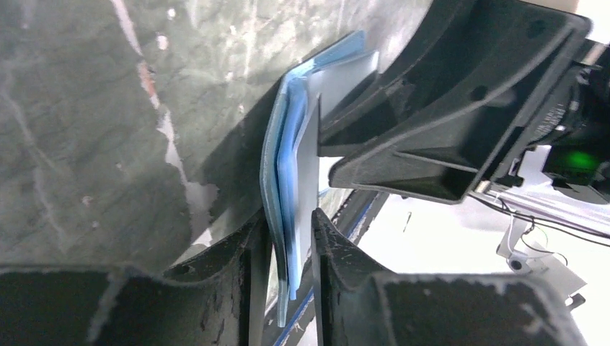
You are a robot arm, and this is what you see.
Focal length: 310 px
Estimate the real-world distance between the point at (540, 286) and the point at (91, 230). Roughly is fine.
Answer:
11 centimeters
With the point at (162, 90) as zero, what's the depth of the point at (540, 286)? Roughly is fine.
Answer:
-7 centimeters
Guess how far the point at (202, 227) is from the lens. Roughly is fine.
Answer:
14 centimeters
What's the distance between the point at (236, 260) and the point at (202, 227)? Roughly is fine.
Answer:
6 centimeters
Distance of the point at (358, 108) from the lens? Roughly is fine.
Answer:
18 centimeters
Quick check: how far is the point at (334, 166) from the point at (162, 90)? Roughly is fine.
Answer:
9 centimeters
